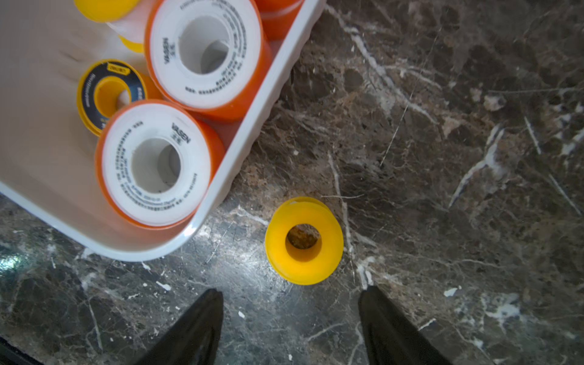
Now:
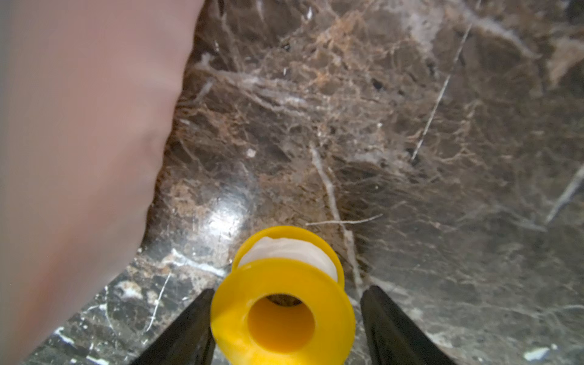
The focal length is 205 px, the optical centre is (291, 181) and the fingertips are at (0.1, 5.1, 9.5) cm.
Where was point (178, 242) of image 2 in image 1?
[243, 201]
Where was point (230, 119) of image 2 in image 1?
[287, 133]
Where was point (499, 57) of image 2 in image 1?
[421, 121]
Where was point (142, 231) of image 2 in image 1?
[228, 188]
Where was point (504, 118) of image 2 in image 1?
[424, 150]
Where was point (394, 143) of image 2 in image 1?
[371, 156]
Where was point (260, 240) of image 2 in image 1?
[293, 201]
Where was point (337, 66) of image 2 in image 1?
[345, 115]
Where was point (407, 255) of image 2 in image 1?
[376, 220]
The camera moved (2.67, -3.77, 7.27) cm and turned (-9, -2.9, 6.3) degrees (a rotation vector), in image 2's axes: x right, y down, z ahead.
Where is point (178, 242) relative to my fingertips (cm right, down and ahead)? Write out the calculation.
Match in image 1: (243, 201)
Lens distortion: small
Corrected for the turn = (243, 201) rotated by (9, 2.9, -6.3) degrees = (255, 173)
Disparity in x = 255 - 178 = 77 px
Pixels from centre = 255 - 291 = -36 px
Depth = (focal length * move right - pixels from centre * move ahead) / disparity = (205 * 2.67 - (-36) * 7.27) / 77 = (547.35 - (-261.72)) / 77 = 809.07 / 77 = 10.5 cm
Right of the camera = (x - centre x) * depth / focal length = (178 - 291) * 10.5 / 205 = -5.8 cm
Down from the camera = (y - centre y) * depth / focal length = (242 - 181) * 10.5 / 205 = 3.1 cm
From the fingertips = (right, down, depth) - fingertips = (-5.8, 3.1, 10.5) - (0.1, 5.1, 9.5) = (-5.9, -2.0, 1.0) cm
Is that point where the fingertips would close? no
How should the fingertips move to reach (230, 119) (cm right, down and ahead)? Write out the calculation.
Match in image 1: (287, 133)
Lens distortion: small
Corrected for the turn = (287, 133) rotated by (9, 2.9, -6.3) degrees = (290, 98)
Disparity in x = 290 - 230 = 60 px
Pixels from centre = 290 - 291 = -1 px
Depth = (focal length * move right - pixels from centre * move ahead) / disparity = (205 * 2.67 - (-1) * 7.27) / 60 = (547.35 - (-7.27)) / 60 = 554.62 / 60 = 9.2 cm
Right of the camera ~ -2.7 cm
Down from the camera ~ -2.6 cm
From the fingertips = (right, down, depth) - fingertips = (-2.7, -2.6, 9.2) - (0.1, 5.1, 9.5) = (-2.8, -7.7, -0.3) cm
Is that point where the fingertips would close? no
